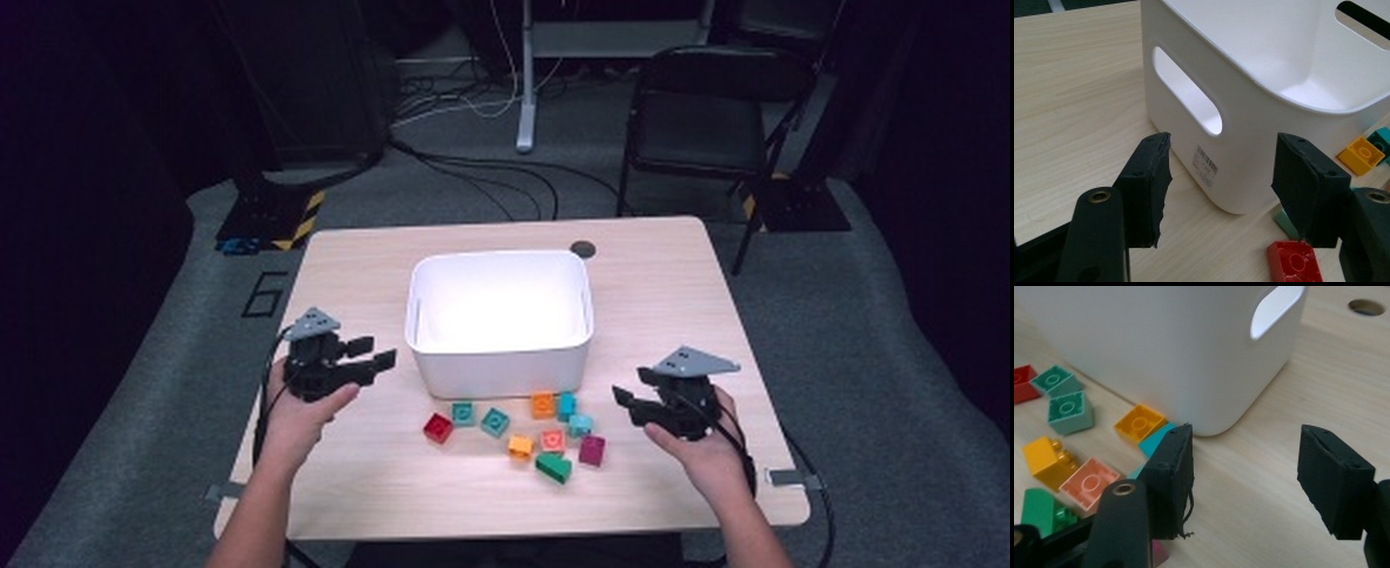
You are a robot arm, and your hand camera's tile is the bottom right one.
### Compute the depth of the bin near (1151,339) in camera coordinates. Give it in inches.
around 6.0 inches

### Does the camera see the surface at (1021,300) at a greater distance than the surface at (1033,461)?
yes

### Taking depth into account, what's the distance between the bin near (1151,339) and the surface at (1107,360) in inches?
around 3.1 inches

### What depth would a depth sensor at the camera report for the surface at (1107,360) in inches?
around 8.5 inches

### What's the camera's distance to the surface at (1194,494) in inches?
around 7.8 inches

### Say how far the surface at (1194,494) is from the surface at (1046,341). Give it in inches.
around 11.9 inches

